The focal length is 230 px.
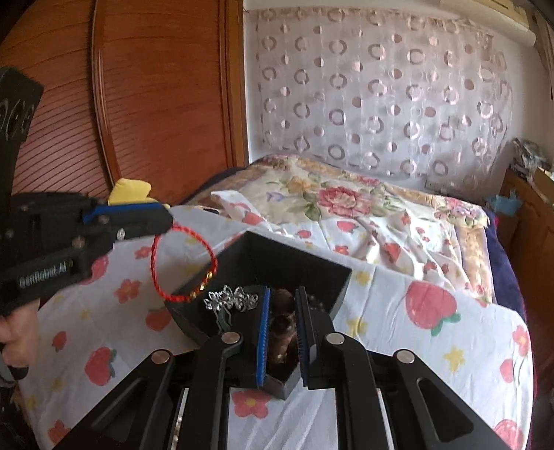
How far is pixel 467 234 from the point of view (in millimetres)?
740

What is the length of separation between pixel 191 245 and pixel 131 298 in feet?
0.41

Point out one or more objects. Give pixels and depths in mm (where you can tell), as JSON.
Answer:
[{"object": "black box", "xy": [302, 262], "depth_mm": 230}, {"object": "red cord bracelet", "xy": [183, 262]}, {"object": "dark bead bracelet", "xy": [281, 327]}]

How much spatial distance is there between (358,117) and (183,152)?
141.1 centimetres

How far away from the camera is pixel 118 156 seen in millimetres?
679

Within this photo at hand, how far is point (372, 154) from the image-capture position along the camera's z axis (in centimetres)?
176.2

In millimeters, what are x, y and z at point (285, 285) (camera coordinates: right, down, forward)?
(9, 68, 250)

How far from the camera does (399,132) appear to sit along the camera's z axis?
1.55 metres

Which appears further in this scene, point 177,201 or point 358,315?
point 177,201

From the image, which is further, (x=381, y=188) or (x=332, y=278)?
(x=381, y=188)

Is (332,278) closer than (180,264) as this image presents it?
Yes

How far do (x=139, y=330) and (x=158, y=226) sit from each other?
16.2 cm

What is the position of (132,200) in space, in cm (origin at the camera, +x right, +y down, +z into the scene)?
(-43.1, -7.8, 57.9)

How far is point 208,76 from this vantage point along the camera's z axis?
0.94m

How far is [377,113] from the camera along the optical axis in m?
1.56

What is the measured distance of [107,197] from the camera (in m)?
0.70

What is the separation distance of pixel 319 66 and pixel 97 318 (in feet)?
6.76

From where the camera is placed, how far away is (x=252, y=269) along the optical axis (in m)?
0.27
